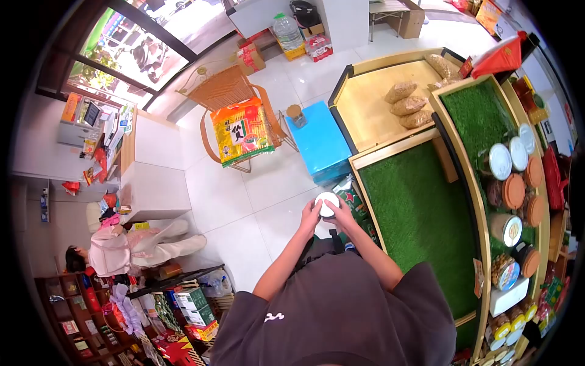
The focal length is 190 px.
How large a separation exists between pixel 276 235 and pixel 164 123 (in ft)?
7.656

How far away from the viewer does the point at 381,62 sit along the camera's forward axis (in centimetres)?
87.5

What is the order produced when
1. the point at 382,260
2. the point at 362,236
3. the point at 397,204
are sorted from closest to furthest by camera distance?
the point at 382,260
the point at 362,236
the point at 397,204

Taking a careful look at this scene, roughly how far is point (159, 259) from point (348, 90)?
1917mm

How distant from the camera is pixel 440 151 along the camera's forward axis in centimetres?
73.6

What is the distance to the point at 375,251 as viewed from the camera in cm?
47.6

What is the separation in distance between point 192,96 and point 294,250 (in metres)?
1.148

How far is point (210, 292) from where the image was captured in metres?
1.586

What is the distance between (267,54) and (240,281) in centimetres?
260.7

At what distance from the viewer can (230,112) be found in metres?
1.192

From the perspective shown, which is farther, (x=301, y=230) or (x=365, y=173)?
(x=365, y=173)

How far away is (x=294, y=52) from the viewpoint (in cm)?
164.3

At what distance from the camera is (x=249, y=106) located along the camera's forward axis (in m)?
1.181

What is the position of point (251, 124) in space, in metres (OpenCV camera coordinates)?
(-0.319, -0.454, 1.176)

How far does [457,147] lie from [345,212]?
0.439 m

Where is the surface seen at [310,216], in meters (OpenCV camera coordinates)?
(0.036, 0.078, 0.593)

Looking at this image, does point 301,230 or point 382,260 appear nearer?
point 382,260

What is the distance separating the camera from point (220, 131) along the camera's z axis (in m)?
1.216

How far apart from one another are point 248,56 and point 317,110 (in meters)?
1.411

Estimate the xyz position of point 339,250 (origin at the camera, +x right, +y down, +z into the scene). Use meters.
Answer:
(0.134, 0.190, 0.580)

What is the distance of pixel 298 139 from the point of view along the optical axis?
97.1 cm

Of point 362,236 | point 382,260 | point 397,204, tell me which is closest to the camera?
point 382,260
